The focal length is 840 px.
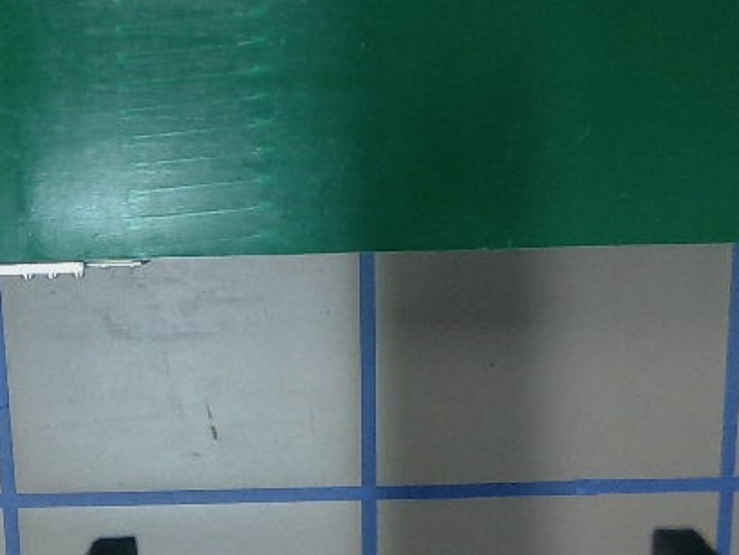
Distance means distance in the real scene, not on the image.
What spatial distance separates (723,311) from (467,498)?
0.687 ft

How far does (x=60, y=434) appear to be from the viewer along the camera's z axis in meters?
0.550

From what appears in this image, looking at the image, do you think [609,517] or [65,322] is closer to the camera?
[65,322]

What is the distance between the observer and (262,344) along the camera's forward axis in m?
0.547

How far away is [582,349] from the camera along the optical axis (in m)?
0.561

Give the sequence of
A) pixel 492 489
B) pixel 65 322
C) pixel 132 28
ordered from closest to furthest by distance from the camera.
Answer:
pixel 132 28
pixel 65 322
pixel 492 489

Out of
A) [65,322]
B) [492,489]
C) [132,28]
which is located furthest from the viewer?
[492,489]

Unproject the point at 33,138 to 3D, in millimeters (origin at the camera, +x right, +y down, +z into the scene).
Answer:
(-184, -76, 447)

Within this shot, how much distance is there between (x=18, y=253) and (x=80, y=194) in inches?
1.90

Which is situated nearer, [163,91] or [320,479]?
[163,91]

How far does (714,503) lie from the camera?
585 mm

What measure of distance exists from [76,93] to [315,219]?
14.7 cm

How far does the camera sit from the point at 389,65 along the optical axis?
1.477 ft

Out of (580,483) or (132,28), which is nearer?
(132,28)

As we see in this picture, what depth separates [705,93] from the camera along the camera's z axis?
0.461m

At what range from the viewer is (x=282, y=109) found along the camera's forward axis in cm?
45.2

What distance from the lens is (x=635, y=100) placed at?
0.460 m

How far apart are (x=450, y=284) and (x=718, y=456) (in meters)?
0.218

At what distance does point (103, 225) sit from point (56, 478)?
7.90 inches

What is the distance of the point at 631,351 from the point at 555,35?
22.3 cm

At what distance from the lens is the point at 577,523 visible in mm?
582

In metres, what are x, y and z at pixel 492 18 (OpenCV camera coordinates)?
(0.066, -0.139, 0.449)

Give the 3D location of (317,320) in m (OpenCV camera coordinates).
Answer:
(-0.034, 0.028, 0.547)
